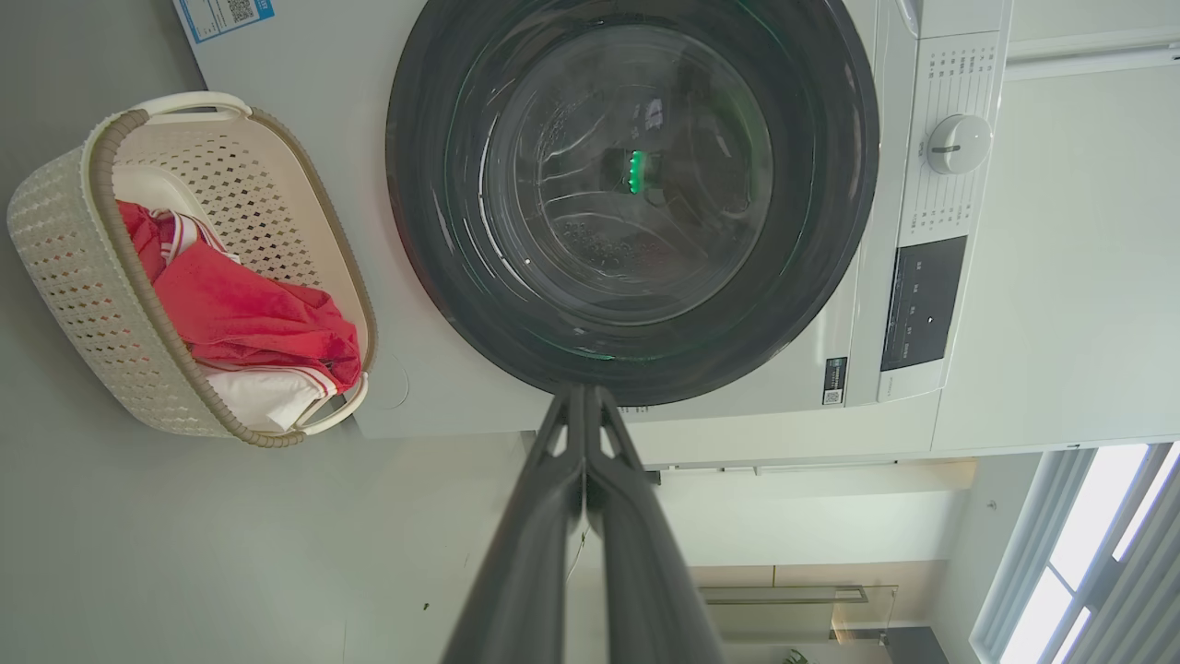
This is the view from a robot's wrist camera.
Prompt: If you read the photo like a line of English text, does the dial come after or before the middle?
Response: after

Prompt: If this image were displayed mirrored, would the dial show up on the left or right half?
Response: left

